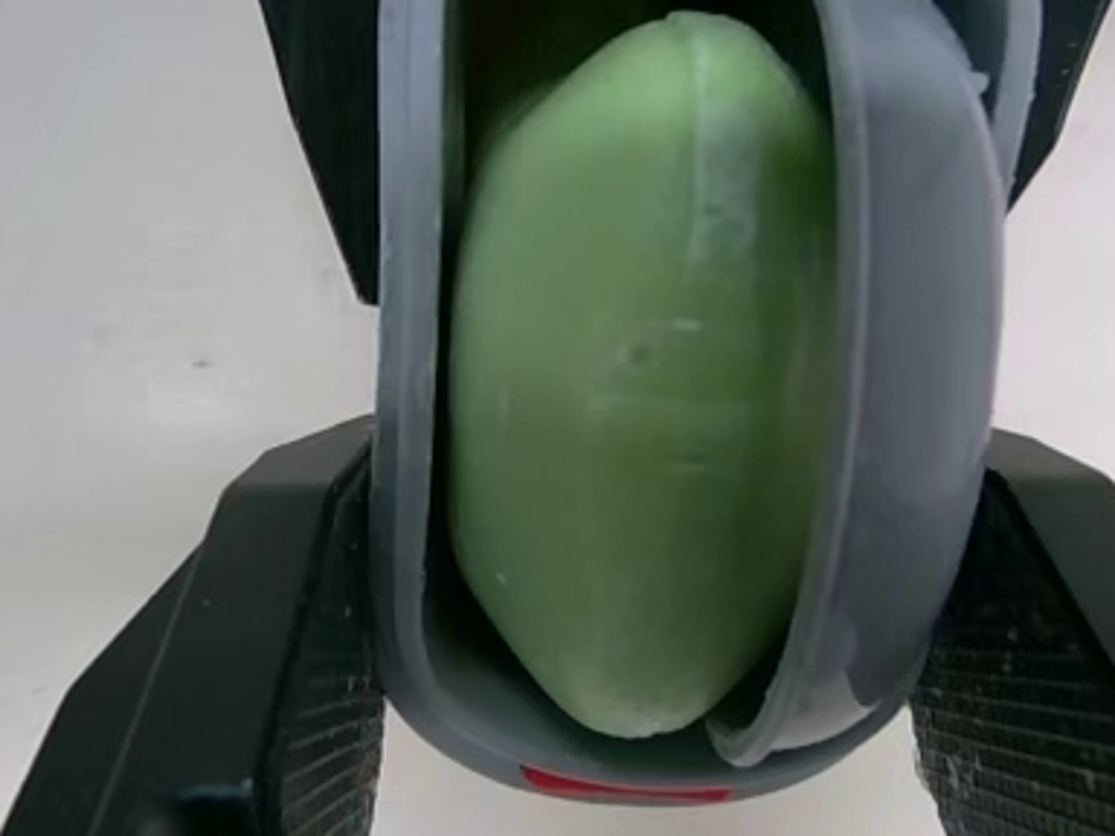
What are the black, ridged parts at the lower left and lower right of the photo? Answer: They appear to be the fingers of the gripper.
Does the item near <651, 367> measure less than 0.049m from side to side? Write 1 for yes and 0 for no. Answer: 1
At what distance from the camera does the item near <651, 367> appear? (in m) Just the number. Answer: 0.063
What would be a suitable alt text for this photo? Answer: A smooth green oval object sits inside a grey plastic holder between black gripper fingers.
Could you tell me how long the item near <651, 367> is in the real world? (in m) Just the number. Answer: 0.045
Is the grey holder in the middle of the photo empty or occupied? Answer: Occupied
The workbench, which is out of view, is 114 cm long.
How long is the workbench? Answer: 114 cm
